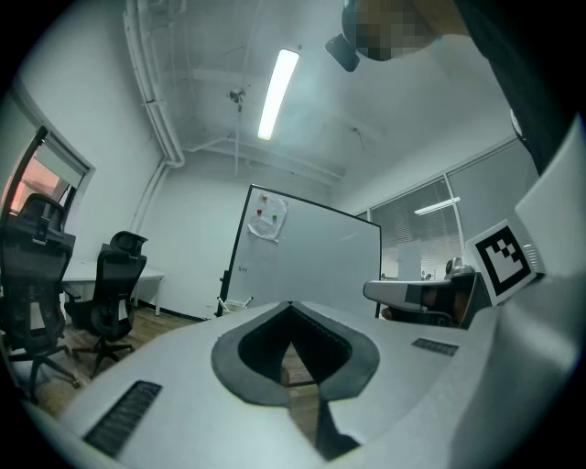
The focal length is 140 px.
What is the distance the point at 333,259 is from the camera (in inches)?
37.26

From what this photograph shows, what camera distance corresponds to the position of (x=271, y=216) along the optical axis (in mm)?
873

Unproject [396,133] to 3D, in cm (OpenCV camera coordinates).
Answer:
(178.2, -170.9, 167.9)

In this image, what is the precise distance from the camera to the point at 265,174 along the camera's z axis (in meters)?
2.93

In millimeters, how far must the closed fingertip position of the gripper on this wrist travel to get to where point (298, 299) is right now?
788

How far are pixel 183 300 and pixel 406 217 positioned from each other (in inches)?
148.53

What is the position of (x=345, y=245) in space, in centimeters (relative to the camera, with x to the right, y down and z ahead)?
(41.7, 9.0, 100.0)

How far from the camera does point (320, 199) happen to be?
331.8cm

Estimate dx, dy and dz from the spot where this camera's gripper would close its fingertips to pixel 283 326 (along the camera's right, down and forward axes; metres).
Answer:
(-0.013, 0.016, -0.018)

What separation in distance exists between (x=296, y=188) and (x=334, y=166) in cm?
103.6

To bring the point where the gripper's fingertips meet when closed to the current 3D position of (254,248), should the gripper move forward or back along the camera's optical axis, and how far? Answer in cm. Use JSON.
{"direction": "forward", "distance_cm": 69.0}

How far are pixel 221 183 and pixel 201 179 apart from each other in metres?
0.42

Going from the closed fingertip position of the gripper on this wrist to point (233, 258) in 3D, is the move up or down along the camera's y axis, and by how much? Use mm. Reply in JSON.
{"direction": "down", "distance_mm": 89}

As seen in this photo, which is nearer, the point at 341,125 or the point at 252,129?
the point at 341,125

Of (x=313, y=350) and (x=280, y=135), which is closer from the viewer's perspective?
(x=313, y=350)

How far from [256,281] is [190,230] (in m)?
2.20

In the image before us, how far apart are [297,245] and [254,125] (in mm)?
2530

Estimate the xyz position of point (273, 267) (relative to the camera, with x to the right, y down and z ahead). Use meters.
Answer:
(-0.104, 0.199, 0.811)

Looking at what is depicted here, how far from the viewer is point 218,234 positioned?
93.59 inches

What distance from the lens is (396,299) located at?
0.11 meters

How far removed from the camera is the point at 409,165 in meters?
1.49

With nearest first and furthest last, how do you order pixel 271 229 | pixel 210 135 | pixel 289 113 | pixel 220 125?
pixel 271 229
pixel 289 113
pixel 220 125
pixel 210 135

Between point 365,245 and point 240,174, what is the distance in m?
2.76

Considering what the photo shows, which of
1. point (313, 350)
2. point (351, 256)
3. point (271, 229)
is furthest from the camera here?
point (351, 256)

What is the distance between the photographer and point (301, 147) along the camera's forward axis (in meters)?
2.54

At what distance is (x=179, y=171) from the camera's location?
226.3cm

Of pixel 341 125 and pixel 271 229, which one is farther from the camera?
pixel 341 125
